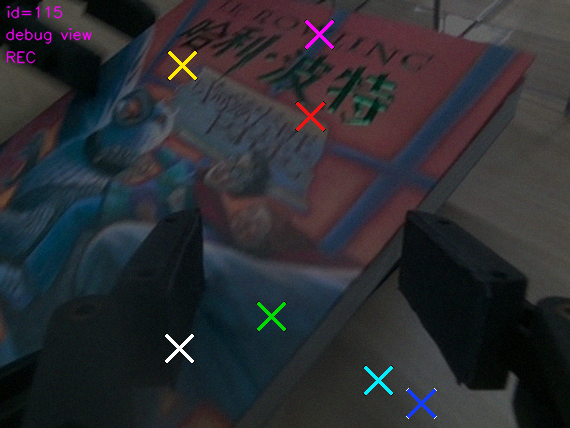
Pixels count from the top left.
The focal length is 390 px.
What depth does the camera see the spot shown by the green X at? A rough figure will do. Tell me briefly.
It's 0.09 m away.
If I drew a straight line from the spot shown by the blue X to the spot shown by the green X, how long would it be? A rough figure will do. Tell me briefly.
roughly 0.09 m
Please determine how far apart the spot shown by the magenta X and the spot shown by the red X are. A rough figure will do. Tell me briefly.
It comes to 0.05 m.
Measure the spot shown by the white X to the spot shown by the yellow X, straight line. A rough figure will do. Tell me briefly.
Close to 0.14 m.
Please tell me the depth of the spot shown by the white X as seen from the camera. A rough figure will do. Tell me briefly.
0.08 m.
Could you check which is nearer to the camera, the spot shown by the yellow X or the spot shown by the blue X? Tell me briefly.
The spot shown by the blue X.
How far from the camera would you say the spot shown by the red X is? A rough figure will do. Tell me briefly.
Estimated at 0.13 m.
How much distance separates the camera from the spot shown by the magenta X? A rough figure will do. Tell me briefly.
About 0.16 m from the camera.
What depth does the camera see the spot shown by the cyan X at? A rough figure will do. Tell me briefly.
Around 0.15 m.
